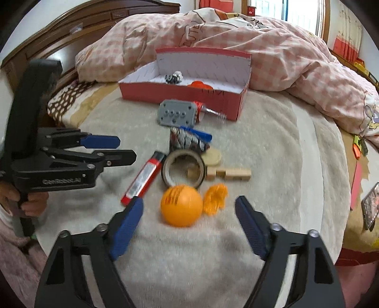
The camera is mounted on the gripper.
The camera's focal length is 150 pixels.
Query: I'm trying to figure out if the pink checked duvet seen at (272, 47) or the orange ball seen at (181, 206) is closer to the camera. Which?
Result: The orange ball.
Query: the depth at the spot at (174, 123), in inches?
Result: 9.0 in.
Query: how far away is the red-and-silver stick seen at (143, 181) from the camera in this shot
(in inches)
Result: 6.4 in.
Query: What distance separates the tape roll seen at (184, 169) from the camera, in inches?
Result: 7.2 in.
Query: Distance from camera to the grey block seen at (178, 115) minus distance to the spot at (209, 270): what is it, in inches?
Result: 4.4 in.
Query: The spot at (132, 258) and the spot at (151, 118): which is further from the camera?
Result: The spot at (151, 118).
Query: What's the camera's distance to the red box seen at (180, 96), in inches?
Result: 9.6 in.
